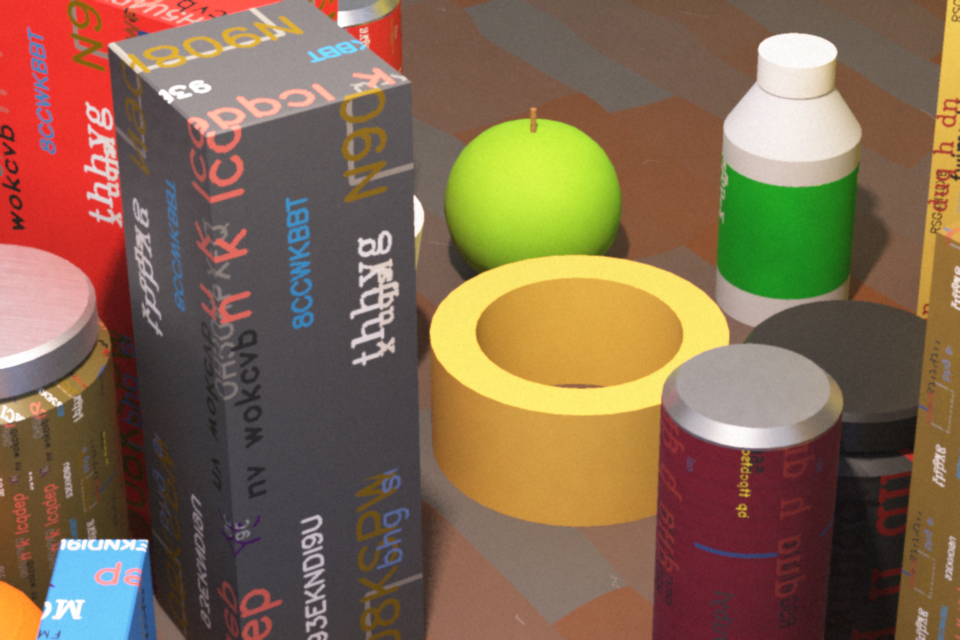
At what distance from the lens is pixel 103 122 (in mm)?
835

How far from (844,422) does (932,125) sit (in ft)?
1.378

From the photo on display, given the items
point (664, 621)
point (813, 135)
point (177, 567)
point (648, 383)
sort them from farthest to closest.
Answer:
point (813, 135) > point (648, 383) > point (177, 567) > point (664, 621)

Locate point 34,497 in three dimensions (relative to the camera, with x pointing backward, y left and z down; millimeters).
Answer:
(-812, 141, 56)

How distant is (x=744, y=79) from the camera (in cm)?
121.6

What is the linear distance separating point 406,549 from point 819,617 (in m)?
0.138

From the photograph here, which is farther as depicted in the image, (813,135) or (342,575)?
(813,135)

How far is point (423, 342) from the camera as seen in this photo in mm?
1021

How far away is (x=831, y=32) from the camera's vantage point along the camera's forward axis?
4.129 ft

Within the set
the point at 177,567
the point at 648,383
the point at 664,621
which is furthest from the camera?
the point at 648,383

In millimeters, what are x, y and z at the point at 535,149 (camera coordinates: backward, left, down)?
(-1021, -22, -68)

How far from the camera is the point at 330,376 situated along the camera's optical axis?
2.566 ft

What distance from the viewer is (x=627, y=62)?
123.2 centimetres

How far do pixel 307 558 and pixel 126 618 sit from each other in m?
0.081

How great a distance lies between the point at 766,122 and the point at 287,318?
291mm

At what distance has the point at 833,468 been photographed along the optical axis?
752 mm

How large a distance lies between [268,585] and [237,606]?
0.012m

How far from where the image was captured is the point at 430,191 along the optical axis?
1126 millimetres

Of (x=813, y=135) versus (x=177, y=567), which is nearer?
(x=177, y=567)

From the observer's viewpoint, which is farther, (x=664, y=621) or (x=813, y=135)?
(x=813, y=135)

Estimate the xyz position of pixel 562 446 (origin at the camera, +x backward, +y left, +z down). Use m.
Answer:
(-0.899, -0.029, 0.044)

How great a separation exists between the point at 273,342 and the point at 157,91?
0.270 feet

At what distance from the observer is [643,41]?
1.251 metres
